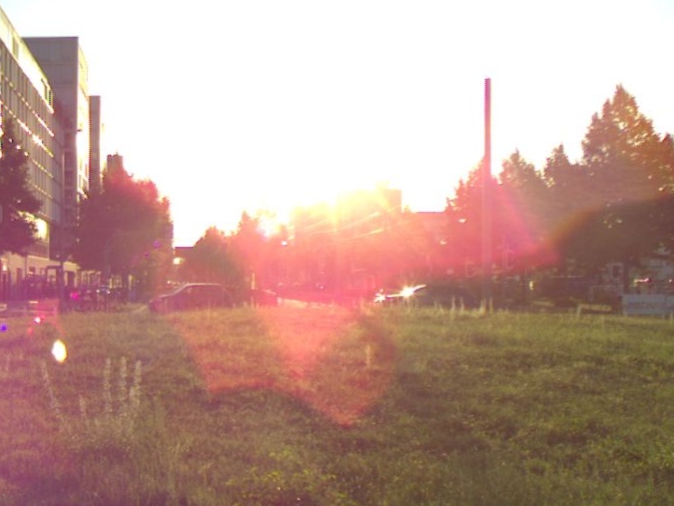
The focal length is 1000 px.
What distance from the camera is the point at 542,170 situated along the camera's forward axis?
282 feet

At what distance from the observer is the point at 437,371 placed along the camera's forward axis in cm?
1174

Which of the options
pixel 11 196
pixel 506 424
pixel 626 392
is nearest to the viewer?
pixel 506 424

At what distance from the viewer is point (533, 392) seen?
10125 mm

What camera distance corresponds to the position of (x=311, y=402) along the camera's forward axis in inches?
372

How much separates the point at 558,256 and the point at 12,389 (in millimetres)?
78623

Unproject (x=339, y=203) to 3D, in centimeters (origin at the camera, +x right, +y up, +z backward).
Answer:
(1, 274, -5870)

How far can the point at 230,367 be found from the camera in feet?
40.8

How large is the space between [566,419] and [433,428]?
3.58ft

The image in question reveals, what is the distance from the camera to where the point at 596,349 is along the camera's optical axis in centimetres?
1429

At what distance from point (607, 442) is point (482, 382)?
386 centimetres

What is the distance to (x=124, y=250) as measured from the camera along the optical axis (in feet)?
229

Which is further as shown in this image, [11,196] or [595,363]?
[11,196]

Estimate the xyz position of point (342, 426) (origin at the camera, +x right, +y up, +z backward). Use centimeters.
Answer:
(2, -134, -818)

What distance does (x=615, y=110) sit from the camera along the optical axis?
75.2 meters

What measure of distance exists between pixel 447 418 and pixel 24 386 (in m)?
4.60

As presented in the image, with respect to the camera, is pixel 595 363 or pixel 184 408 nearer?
pixel 184 408

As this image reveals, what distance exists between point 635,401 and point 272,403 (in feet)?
10.4

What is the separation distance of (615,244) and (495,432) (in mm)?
68814

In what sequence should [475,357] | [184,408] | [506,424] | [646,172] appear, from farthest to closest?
[646,172] > [475,357] > [184,408] > [506,424]

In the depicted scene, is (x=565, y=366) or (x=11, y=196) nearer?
(x=565, y=366)

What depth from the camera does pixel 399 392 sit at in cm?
1011

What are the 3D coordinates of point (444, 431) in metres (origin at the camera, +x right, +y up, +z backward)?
(0.76, -1.29, -7.84)
